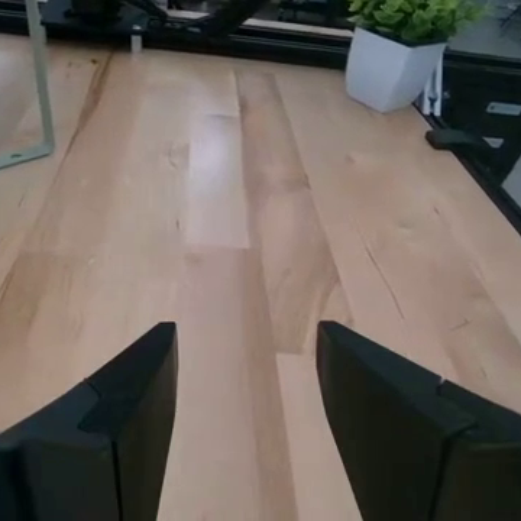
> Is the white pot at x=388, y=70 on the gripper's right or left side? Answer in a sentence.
Compared with the jaws, the white pot is off to the right.
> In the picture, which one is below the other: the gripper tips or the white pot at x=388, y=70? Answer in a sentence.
The gripper tips appear below the white pot at x=388, y=70 in the picture.
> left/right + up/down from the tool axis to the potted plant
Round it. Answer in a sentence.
In its own frame, the gripper should go toward the potted plant by 17 cm right and 11 cm up.
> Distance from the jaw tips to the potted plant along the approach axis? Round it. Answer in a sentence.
The approach-axis offset between the TCP and the potted plant is 37 cm.
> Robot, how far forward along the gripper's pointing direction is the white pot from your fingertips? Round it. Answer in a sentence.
The approach depth from the fingertips to the white pot is about 39 cm.
